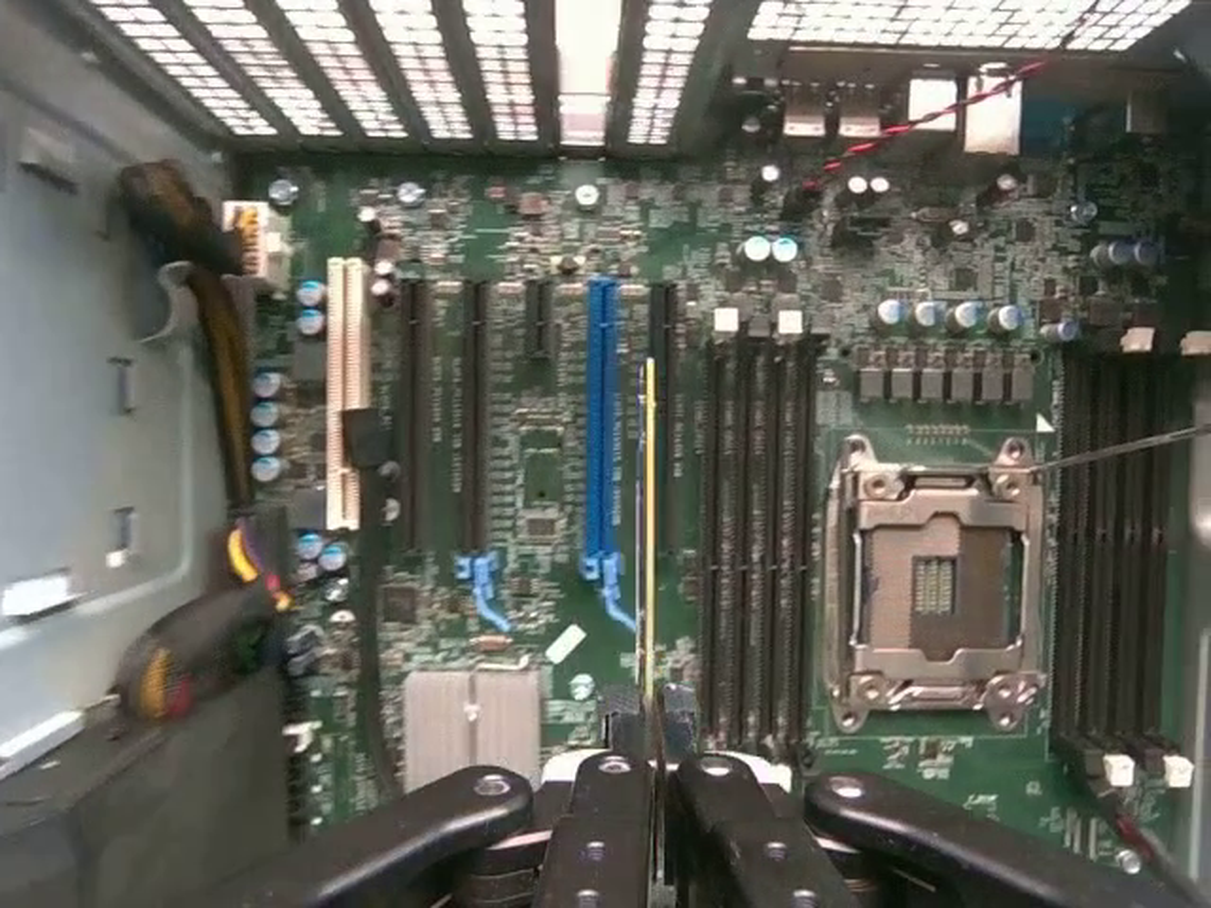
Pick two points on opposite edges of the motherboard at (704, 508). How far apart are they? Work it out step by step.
Physical size ≈ 31.0 cm
Edge pixels: (289, 517), (1182, 498)
Size in the image = √((1182 − 289)² + (517 − 498)²) = 893 px
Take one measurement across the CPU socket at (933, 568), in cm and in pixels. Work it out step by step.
Physical size ≈ 8.3 cm
Edge pixels: (933, 468), (933, 708)
Size in the image = 708 − 468 = 240 px
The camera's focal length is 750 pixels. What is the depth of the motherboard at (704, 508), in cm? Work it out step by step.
Depth = focal length × physical size / size in the image = 750 × 31.0 / 893 = 26.0 cm
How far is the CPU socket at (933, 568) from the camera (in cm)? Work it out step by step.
Depth = focal length × physical size / size in the image = 750 × 8.3 / 240 = 25.9 cm
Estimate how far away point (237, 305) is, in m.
0.236
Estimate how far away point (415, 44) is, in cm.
17.9
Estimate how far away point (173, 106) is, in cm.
20.6
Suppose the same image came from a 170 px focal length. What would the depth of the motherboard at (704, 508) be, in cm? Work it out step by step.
Depth = focal length × physical size / size in the image = 170 × 31.0 / 893 = 5.9 cm
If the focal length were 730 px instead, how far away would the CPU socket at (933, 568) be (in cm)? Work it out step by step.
Depth = focal length × physical size / size in the image = 730 × 8.3 / 240 = 25.2 cm
